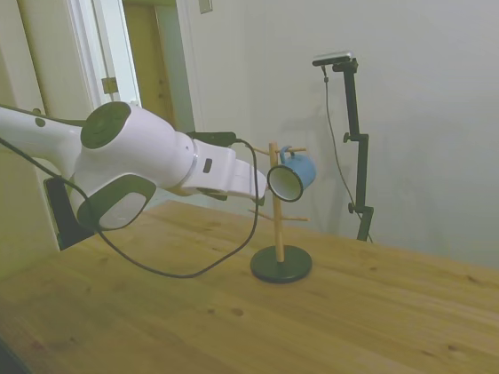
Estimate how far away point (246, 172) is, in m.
0.513
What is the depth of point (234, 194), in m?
0.565
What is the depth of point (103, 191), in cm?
45.2
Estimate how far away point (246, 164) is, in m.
0.515
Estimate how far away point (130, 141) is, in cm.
41.1
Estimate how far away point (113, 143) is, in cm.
40.4
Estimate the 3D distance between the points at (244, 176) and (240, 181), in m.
0.011
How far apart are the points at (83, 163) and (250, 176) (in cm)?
23.3
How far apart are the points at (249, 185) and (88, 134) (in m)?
0.233
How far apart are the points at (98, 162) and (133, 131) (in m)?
0.061
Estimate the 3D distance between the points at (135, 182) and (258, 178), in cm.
18.6
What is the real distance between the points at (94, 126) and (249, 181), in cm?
22.8
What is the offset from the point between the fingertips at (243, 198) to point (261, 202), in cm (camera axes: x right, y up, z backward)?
3.0, -0.4, 4.3
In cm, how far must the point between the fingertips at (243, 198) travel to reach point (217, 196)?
5.3
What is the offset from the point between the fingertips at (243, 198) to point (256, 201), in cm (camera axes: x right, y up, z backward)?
1.7, 0.3, 7.0
